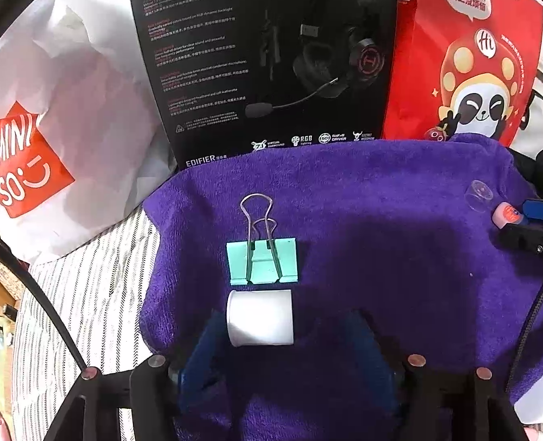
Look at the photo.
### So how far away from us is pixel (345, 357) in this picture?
11.4 centimeters

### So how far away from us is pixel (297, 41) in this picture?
15.7 centimeters

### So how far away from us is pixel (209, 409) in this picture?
8.3 centimeters

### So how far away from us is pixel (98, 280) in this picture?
16.9 centimeters

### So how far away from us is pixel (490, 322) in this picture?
10.7 centimeters

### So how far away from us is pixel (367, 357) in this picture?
7.7 centimeters

